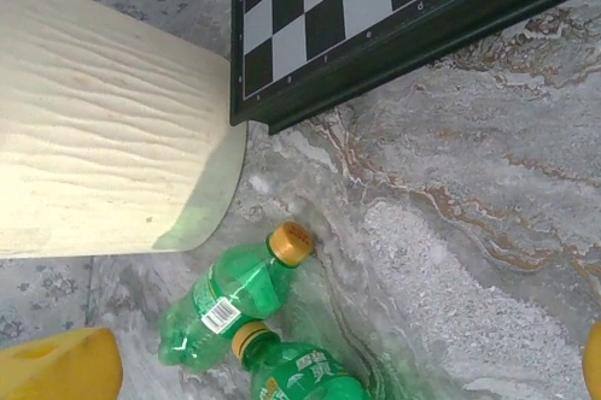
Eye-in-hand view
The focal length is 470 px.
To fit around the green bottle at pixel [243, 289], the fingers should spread 52 mm.
